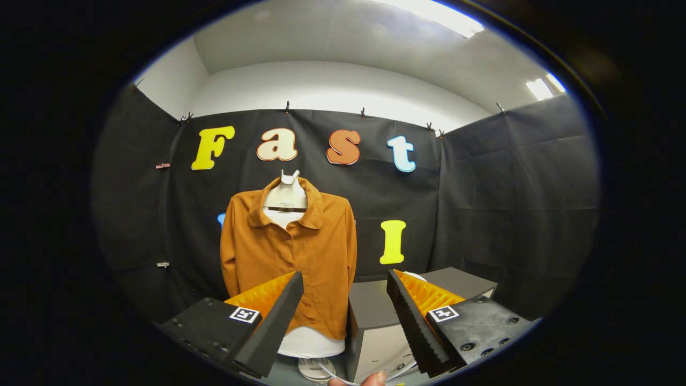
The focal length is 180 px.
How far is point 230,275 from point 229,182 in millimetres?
600

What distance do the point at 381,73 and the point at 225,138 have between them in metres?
1.519

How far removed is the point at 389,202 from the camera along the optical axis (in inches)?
39.90

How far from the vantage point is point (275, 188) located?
50.9 centimetres

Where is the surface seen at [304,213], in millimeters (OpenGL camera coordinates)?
(-127, -43, -501)

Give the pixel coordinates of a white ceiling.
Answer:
[332, 37]

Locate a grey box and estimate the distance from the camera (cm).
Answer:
(375, 321), 34.2 cm

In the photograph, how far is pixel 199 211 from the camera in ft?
2.332

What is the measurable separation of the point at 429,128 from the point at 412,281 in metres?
1.370

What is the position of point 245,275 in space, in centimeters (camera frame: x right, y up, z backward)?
(-30.6, -26.0, -41.4)

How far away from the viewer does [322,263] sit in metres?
0.477

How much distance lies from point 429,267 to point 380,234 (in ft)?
1.620

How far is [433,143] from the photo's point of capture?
3.642 feet

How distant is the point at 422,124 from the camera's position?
1.214 m

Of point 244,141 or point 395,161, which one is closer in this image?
point 244,141

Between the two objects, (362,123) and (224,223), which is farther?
(362,123)

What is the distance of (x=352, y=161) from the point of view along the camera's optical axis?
976mm

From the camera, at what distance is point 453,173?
998 mm

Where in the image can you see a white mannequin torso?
[311,342]

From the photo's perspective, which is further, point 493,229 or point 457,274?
point 493,229
